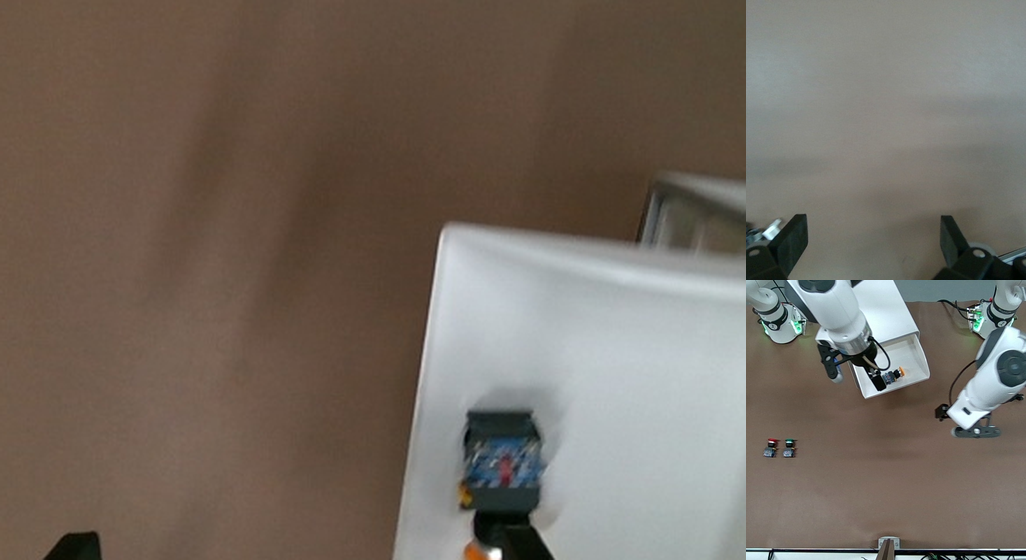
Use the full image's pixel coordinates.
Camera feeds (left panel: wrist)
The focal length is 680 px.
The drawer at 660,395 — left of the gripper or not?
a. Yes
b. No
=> b
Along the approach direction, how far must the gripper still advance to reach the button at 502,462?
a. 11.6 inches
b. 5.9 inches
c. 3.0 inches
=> b
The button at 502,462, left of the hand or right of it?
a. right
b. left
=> a
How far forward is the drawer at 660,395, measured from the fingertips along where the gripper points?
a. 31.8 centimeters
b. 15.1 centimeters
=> b
